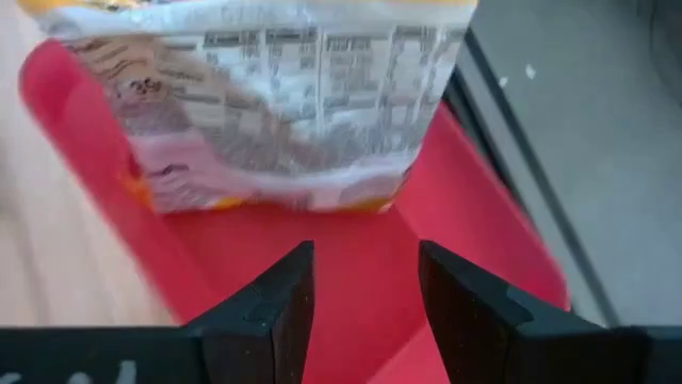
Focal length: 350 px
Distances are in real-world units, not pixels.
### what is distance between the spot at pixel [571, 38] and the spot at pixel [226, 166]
1979 millimeters

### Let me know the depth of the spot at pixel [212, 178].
149 millimeters

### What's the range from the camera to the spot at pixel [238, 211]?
175 millimeters

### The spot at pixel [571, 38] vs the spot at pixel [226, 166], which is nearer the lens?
the spot at pixel [226, 166]

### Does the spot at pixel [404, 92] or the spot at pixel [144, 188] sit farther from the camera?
the spot at pixel [144, 188]

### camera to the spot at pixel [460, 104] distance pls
221 millimeters

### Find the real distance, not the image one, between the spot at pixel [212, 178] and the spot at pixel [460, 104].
159 millimeters

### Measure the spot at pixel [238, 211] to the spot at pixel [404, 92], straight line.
102 millimeters

